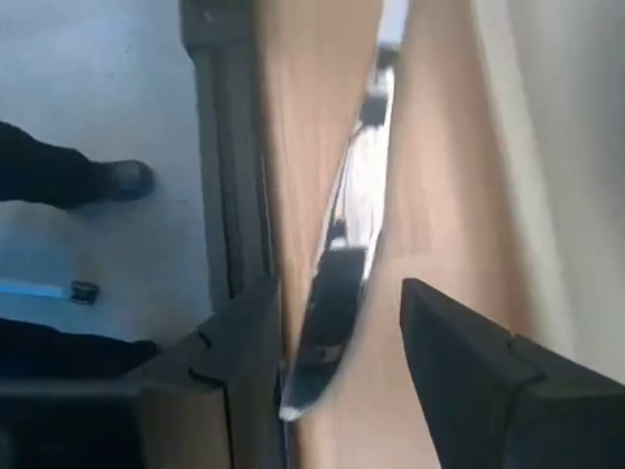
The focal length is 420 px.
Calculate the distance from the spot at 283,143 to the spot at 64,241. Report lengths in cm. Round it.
81 cm
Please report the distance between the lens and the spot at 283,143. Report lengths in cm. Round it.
16 cm
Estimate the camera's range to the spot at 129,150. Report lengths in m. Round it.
0.80 m
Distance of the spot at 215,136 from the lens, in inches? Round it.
6 in
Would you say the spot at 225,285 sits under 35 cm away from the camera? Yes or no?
yes
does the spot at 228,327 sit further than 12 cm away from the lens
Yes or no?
no
